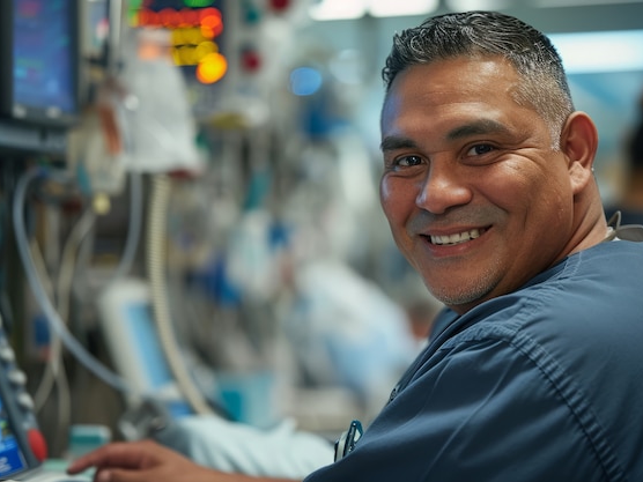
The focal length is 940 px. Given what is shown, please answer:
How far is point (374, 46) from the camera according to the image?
26.1ft

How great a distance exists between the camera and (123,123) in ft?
8.57

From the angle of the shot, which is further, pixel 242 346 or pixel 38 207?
pixel 242 346

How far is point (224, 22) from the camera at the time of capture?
3606 millimetres

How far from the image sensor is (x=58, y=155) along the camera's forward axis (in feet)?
7.42

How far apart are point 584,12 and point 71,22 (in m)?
6.33

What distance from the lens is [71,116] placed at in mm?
2244

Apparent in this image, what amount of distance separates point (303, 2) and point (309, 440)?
2621mm

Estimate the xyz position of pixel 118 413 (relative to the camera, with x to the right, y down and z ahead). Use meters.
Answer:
(-0.61, 0.52, 2.83)

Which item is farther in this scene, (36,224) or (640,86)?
(640,86)

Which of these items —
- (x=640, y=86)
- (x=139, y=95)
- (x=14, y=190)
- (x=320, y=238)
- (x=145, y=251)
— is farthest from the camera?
(x=640, y=86)

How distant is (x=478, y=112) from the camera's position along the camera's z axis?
1454mm

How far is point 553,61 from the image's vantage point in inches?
60.9

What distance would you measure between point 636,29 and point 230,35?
5231mm

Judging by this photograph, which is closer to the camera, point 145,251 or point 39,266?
point 39,266

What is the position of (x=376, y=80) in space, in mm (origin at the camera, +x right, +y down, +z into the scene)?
(447, -1309, 7683)

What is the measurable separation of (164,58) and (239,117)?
780 millimetres

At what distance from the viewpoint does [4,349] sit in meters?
1.86

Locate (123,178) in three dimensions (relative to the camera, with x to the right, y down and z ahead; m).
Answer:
(-0.58, -0.18, 2.75)

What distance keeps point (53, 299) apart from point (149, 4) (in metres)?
1.25

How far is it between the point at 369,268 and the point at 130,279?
4.28m

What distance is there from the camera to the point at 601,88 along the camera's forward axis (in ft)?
27.3

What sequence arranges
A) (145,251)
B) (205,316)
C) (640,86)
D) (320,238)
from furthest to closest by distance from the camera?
1. (640,86)
2. (320,238)
3. (205,316)
4. (145,251)
